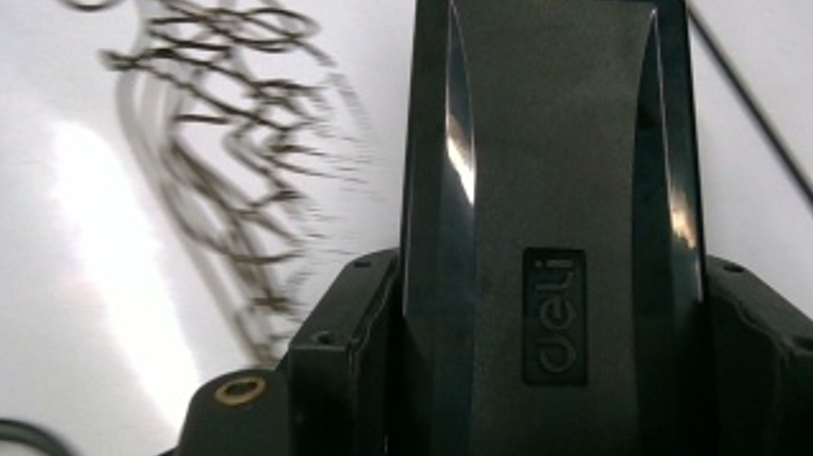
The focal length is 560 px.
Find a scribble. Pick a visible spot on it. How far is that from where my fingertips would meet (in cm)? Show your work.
Where the fingertips would meet: at (527, 281), depth ≈ 11.2 cm
Scribble: at (245, 136), depth ≈ 11.7 cm
Forward = object depth - fingertip depth = 11.7 - 11.2 = 0.5 cm
Right of the fingertips ≈ -5.9 cm
Down from the fingertips ≈ -3.1 cm
Straight-line distance = √(forward² + right² + down²) = √(0.5² + (-5.9)² + (-3.1)²) = 6.7 cm
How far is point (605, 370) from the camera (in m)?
0.074
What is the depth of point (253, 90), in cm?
12.0
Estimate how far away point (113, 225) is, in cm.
11.0
